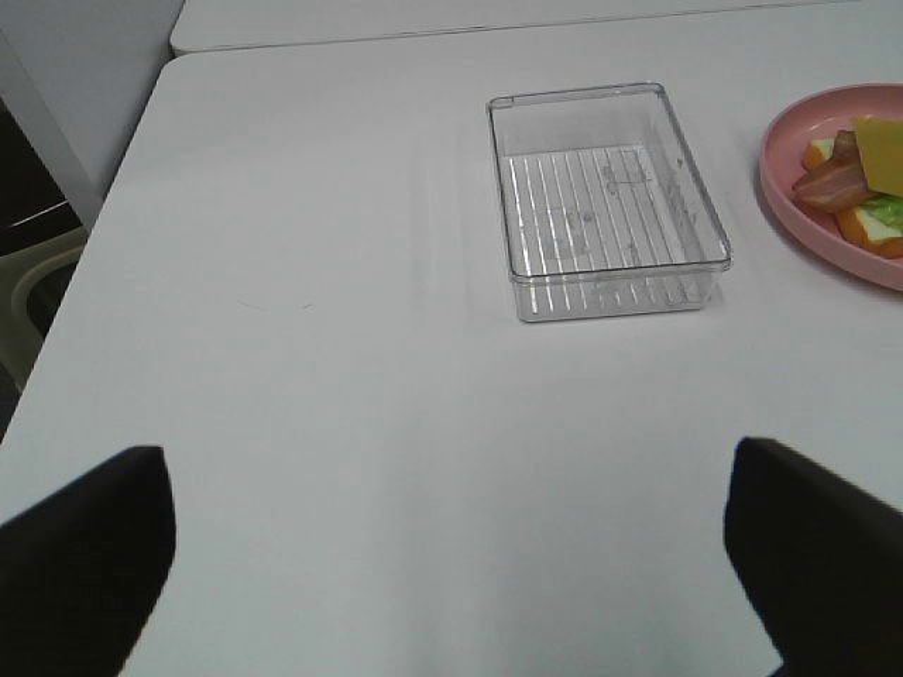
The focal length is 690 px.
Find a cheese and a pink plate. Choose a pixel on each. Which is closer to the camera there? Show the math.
Cheese: at (879, 137), depth: about 44.9 cm
Pink plate: at (823, 113), depth: about 54.6 cm
Comparison: 44.9 < 54.6
Answer: cheese
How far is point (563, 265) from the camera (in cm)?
48.3
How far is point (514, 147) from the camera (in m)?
0.565
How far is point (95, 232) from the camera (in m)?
0.540
